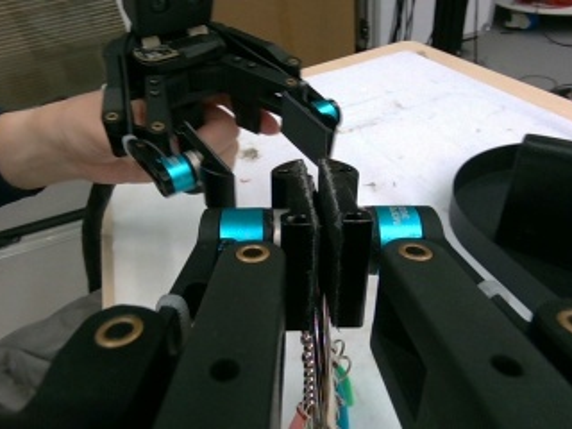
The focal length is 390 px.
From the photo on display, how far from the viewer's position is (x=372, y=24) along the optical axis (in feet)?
6.23

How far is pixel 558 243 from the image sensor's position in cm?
27.4

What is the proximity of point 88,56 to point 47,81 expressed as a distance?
0.21 metres

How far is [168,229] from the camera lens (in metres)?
0.38

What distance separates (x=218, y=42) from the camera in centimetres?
21.6

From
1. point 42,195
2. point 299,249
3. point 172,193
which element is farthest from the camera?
point 42,195

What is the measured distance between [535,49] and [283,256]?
2.79 metres

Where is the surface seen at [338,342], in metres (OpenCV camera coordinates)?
(0.035, 0.085, 0.259)

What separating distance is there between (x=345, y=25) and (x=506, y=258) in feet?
6.25

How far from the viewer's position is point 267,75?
20.2 cm

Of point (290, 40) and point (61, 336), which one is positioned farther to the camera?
point (290, 40)

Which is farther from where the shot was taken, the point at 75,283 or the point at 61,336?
the point at 75,283

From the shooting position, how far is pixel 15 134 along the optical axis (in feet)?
0.95

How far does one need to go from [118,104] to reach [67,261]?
149.3 cm

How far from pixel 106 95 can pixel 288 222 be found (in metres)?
0.14

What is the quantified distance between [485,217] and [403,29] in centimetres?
113.0

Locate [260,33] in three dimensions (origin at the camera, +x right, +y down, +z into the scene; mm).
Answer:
(-115, -802, 1709)

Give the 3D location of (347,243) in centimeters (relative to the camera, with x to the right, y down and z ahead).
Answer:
(1.4, 0.6, 8.6)

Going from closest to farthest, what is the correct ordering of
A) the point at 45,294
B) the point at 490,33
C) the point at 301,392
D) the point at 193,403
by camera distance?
the point at 193,403, the point at 301,392, the point at 45,294, the point at 490,33

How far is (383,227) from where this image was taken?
89 mm

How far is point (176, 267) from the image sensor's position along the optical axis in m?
0.34

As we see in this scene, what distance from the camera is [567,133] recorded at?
40.9 centimetres

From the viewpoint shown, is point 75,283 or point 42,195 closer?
point 75,283
